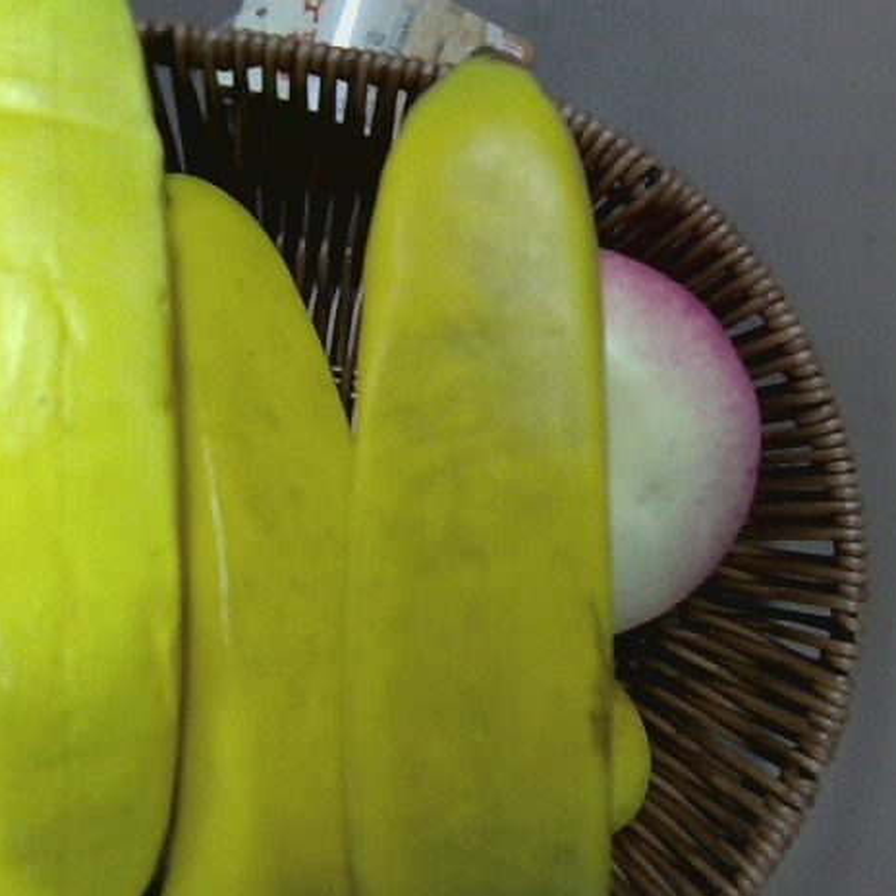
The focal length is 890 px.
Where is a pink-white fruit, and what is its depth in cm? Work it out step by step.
Pixel: (680, 396)
Endpoints: (678, 283), (690, 592)
Size in pixels = √((690 − 678)² + (592 − 283)²) = 309 px
True size ≈ 5.8 cm
Depth = focal length × true size / size in pixels = 890 × 5.8 / 309 = 16.7 cm
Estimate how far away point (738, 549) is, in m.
0.217
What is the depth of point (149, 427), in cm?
13.1
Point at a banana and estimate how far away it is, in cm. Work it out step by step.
Pixel: (479, 676)
Endpoints: (354, 491), (605, 491)
Size in pixels = 605 − 354 = 251 px
True size ≈ 3.5 cm
Depth = focal length × true size / size in pixels = 890 × 3.5 / 251 = 12.4 cm
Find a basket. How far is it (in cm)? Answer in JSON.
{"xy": [740, 676], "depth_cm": 21.5}
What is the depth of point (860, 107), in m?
0.233
